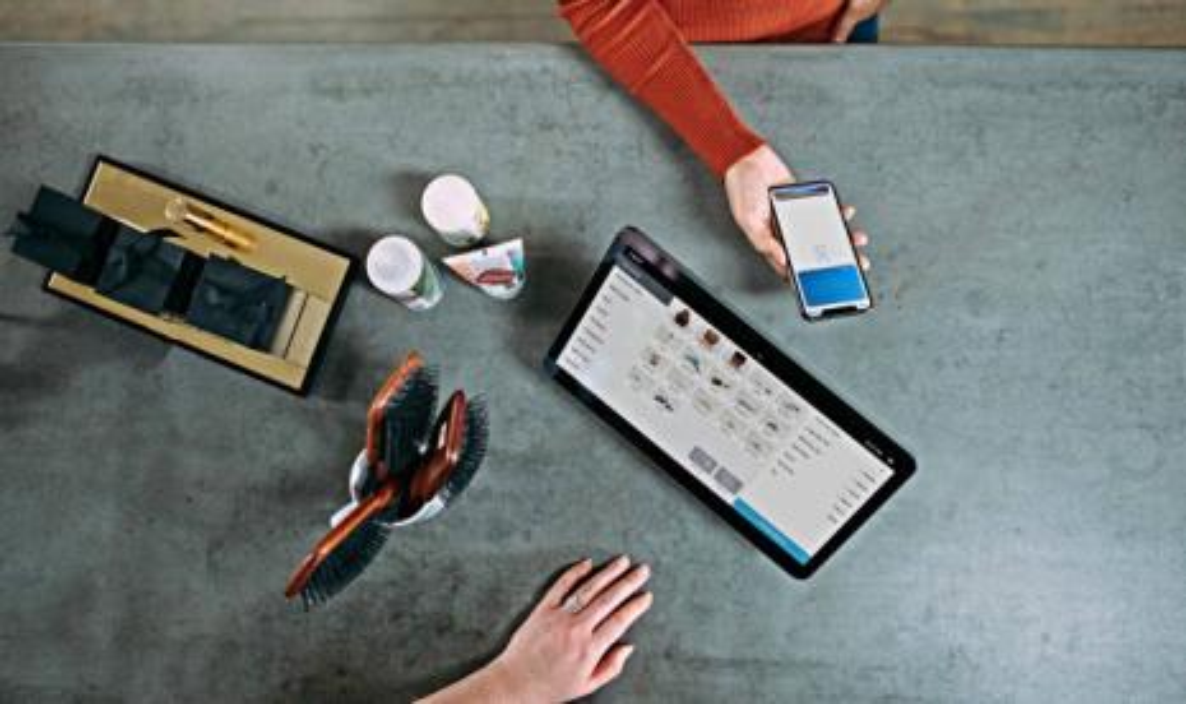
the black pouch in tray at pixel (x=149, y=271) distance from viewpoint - 1.34 m.
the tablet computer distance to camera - 1.33 m.
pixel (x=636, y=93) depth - 1.39 m.
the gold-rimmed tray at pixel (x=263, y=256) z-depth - 1.43 m.
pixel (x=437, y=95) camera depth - 1.43 m.
